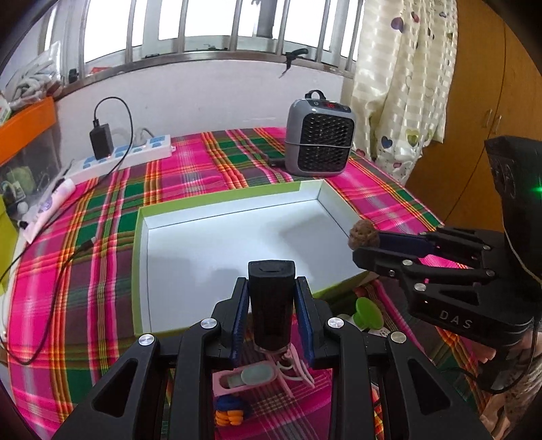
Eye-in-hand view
- Are the camera and the spot at (229, 248) separated by more than 10 centimeters? Return JSON.
- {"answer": true}
- What's the camera depth reading for the spot at (152, 72), in centimeters? Return JSON.
- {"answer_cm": 34.1}
- Work out whether the spot at (264, 128) or the spot at (351, 213) is the more distant one. Return JSON.
- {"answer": "spot at (264, 128)"}
